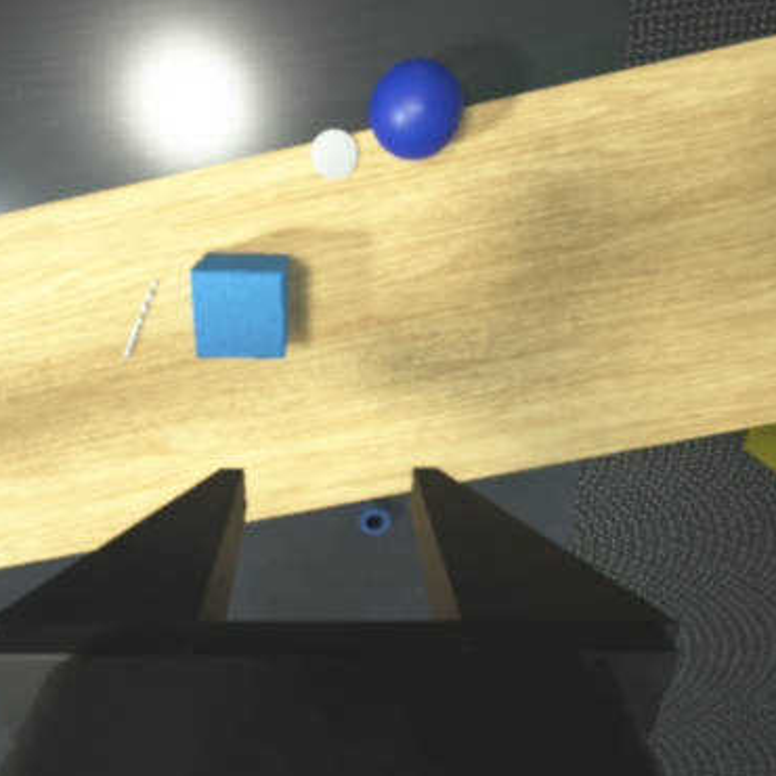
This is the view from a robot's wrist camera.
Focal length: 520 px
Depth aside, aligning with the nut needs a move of 3.3 centimeters right and 16.6 centimeters down.
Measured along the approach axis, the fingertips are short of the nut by 18.1 centimeters.
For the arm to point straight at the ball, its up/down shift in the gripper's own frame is 8.5 centimeters up.
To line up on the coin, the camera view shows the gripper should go up.
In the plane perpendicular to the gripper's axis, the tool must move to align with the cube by 4.2 centimeters left and 0.1 centimeters up.
